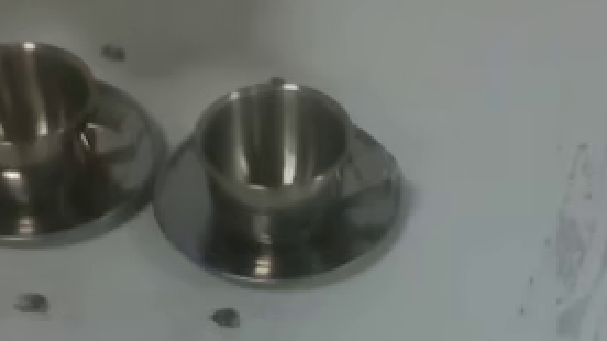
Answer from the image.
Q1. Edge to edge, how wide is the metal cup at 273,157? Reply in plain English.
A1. Probably around 0.055 metres.

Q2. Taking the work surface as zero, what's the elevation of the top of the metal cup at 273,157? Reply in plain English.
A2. Its top is 0.039 metres up.

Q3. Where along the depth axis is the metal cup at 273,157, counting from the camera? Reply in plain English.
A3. The camera is 0.491 metres from the metal cup at 273,157.

